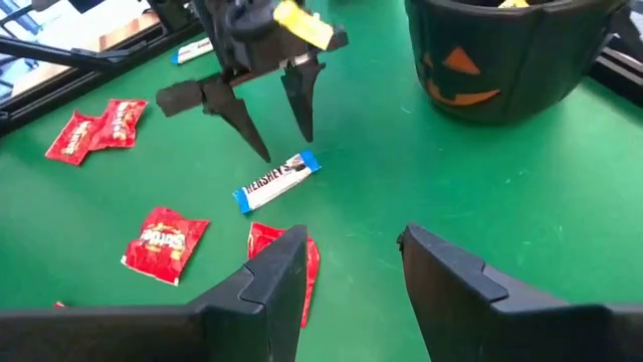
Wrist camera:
Question: how much further forward from the jaw tips to the glossy red candy packet at 159,251
[centimetres] No need to be exact. Leave out the unit.
Answer: 19

Question: What's the left-right separation from the fingertips to the glossy red candy packet at 159,251? [centimetres] No need to be exact. Leave out the unit. Positive means left.
Answer: +18

Question: From fingertips to the round black bucket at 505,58, what's the distance? [centimetres] No need to be exact. Leave out the unit.
Answer: 20

Question: In its own camera frame, must the tool tip rise or drop to point straight at the glossy red candy packet at 159,251?
Answer: down

